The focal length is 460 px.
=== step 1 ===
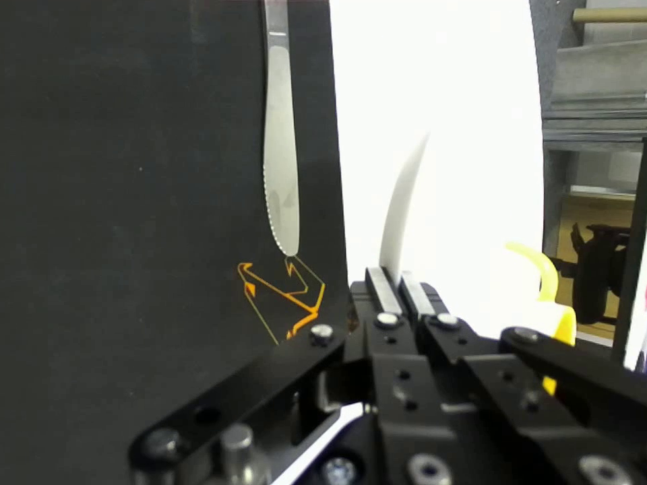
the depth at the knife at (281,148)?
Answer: 213 millimetres
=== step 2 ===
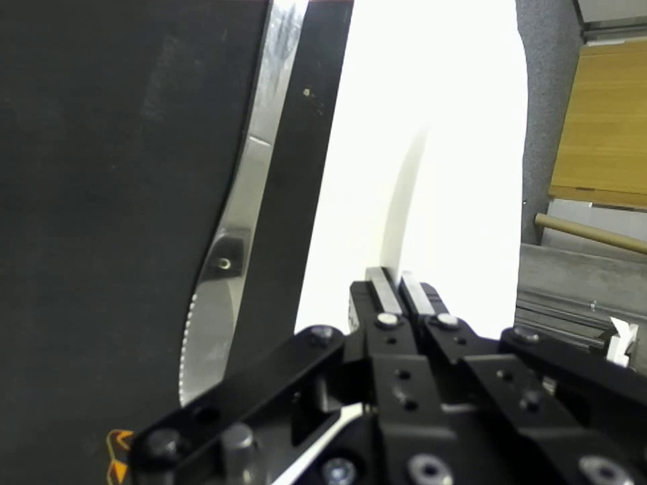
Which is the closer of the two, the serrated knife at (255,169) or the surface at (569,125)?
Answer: The serrated knife at (255,169)
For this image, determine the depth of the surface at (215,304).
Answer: 156 millimetres
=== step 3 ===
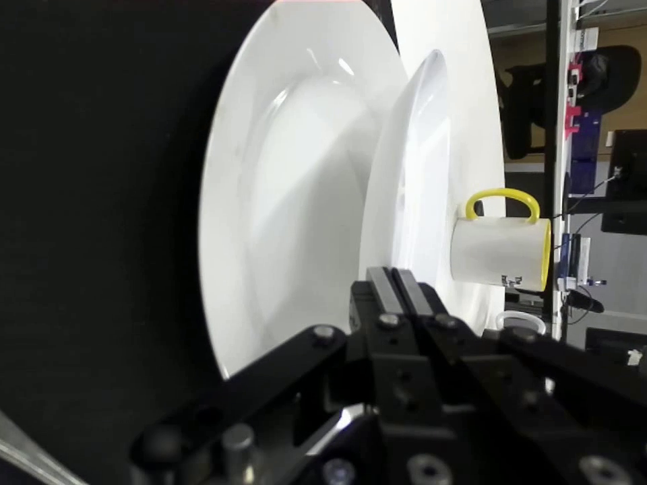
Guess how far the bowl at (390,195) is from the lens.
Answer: 186 millimetres
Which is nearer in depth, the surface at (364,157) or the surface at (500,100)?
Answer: The surface at (364,157)
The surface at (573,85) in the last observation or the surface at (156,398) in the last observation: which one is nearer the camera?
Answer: The surface at (156,398) in the last observation
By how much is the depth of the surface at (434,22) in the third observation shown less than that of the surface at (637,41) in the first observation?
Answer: 2179 millimetres
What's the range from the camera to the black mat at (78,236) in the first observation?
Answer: 148 millimetres
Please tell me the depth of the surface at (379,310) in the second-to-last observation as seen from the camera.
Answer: 139 millimetres
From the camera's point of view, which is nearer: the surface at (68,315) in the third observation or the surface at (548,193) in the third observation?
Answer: The surface at (68,315) in the third observation
